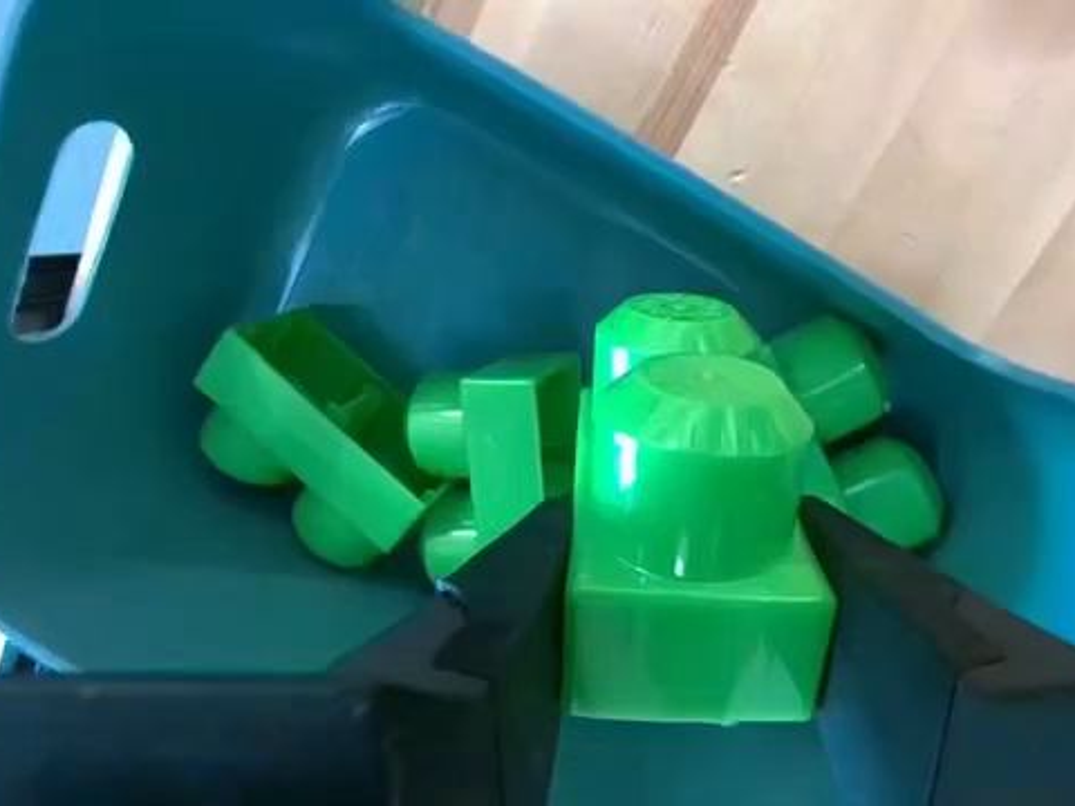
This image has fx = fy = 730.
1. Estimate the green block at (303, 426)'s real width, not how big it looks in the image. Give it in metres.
0.040
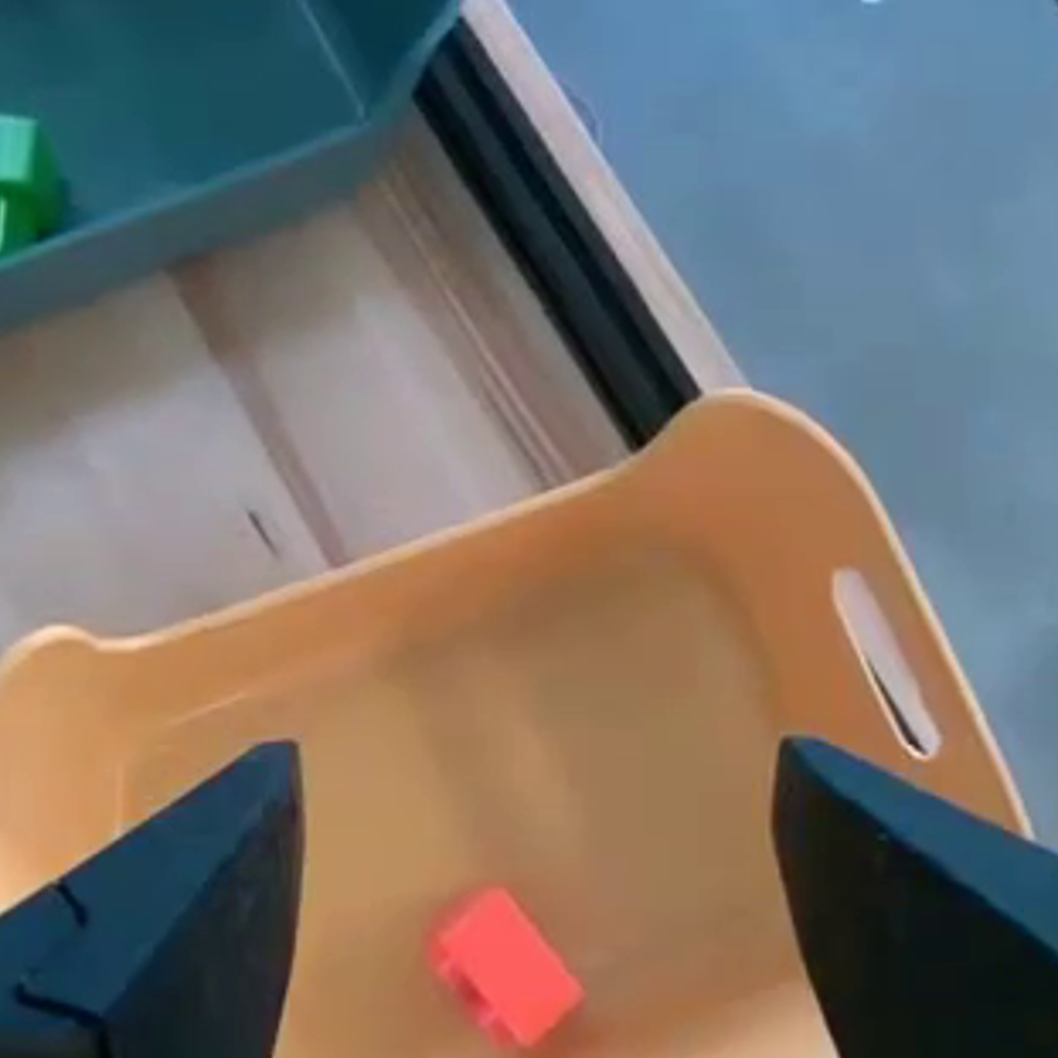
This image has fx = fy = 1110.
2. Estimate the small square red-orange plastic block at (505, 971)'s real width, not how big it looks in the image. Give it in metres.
0.025
